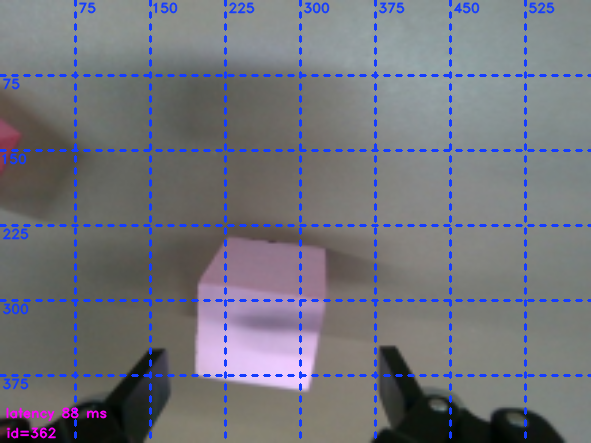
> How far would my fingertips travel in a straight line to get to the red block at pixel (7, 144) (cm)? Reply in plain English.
Distance is 20.3 centimeters.
